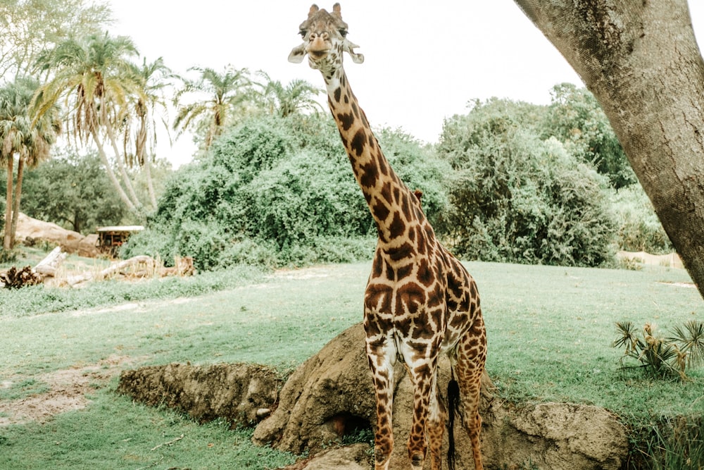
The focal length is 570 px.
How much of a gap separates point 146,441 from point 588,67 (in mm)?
5175

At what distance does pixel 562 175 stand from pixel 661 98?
60.1ft

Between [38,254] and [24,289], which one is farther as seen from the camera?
[38,254]

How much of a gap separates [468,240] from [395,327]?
18961 mm

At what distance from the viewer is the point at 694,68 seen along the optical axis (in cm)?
319

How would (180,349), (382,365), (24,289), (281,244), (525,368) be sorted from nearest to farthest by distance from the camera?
(382,365)
(525,368)
(180,349)
(24,289)
(281,244)

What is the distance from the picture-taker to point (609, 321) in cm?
873

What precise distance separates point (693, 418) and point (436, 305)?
2435 millimetres

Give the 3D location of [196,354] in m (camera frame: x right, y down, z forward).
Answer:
(-2.06, 1.59, 7.60)

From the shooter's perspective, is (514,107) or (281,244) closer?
(281,244)

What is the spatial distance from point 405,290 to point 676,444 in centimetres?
250

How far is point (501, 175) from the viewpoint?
69.4ft

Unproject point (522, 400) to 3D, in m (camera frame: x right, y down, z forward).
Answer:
(1.49, 1.44, 4.97)

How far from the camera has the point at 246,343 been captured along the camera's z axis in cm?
796

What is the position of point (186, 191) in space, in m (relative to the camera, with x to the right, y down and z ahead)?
(-5.52, -1.46, 19.12)

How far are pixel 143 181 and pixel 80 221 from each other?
1906 centimetres

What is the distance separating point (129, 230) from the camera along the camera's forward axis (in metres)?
27.7

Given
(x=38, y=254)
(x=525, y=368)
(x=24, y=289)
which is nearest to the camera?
(x=525, y=368)

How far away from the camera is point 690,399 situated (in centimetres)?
488

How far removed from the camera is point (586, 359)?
6258 millimetres

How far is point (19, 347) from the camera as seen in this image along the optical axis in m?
8.91

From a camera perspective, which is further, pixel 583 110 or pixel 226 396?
pixel 583 110

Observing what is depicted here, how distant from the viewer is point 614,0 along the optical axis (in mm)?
3309
